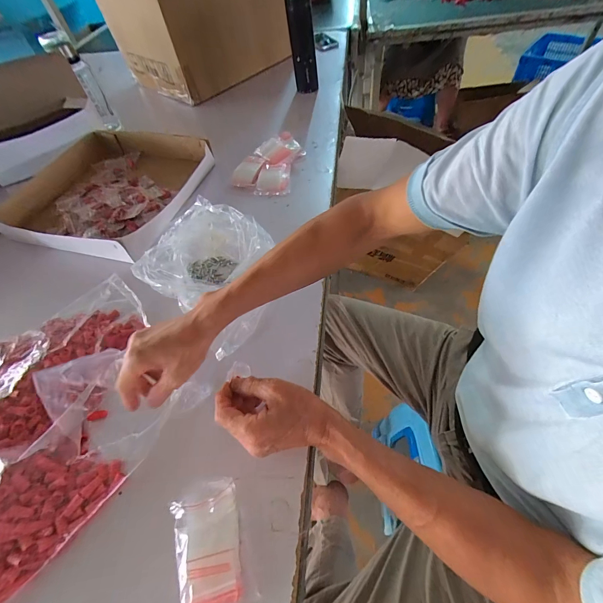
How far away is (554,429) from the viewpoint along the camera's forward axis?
0.258 meters

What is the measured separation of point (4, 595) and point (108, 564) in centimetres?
9.8

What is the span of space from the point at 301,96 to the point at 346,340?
778 mm

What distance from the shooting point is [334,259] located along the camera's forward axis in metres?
0.383

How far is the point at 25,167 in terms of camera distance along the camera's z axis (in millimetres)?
822

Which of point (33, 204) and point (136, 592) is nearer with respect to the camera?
point (136, 592)

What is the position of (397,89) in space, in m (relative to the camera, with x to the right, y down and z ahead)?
(0.568, -1.254, 1.835)

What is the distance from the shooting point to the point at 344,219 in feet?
1.187

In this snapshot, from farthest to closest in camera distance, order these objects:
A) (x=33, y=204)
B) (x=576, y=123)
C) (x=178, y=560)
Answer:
(x=33, y=204) > (x=178, y=560) > (x=576, y=123)

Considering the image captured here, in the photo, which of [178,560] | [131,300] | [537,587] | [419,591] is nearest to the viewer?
[537,587]

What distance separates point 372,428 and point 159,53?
1.358 m

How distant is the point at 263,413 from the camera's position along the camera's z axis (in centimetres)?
31.9

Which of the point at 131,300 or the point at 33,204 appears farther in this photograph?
the point at 33,204

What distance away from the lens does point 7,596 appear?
311mm

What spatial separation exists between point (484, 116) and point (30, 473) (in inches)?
104.84

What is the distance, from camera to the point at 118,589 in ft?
1.031

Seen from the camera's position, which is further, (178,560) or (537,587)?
(178,560)

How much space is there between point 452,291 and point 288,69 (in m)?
1.160

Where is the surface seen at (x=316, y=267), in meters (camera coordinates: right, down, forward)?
(0.019, -0.042, 0.385)

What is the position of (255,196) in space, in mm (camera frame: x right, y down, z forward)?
(-100, -227, 668)

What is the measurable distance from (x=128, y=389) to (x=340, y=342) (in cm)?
43.7

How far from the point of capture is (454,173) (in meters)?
0.282

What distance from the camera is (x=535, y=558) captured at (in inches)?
9.88
